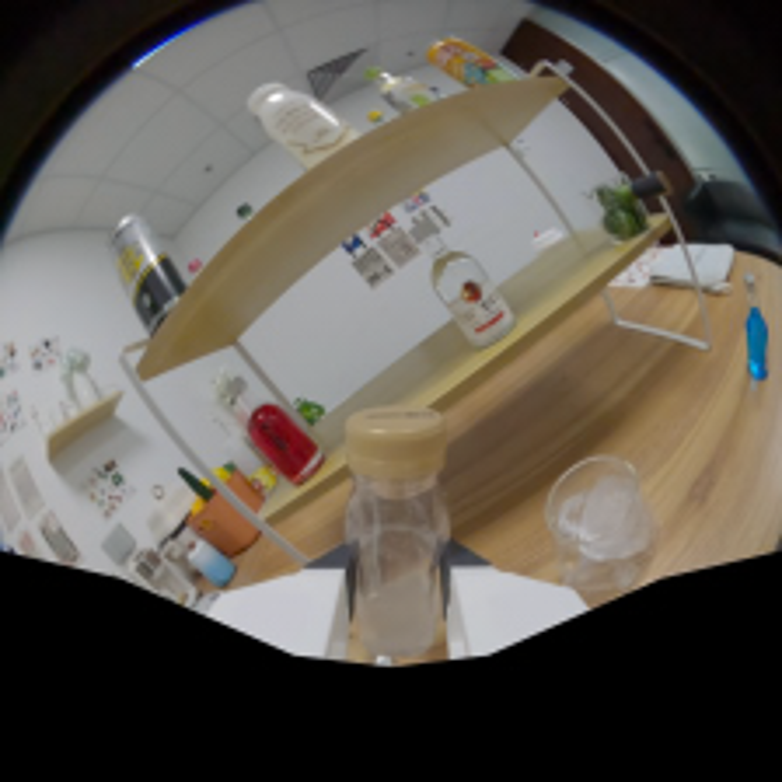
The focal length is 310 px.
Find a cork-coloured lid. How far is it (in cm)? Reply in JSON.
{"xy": [396, 441], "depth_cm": 8.9}
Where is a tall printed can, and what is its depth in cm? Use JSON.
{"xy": [151, 277], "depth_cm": 17.9}
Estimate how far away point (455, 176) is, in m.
1.69
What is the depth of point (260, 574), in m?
0.48
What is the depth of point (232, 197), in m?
1.69
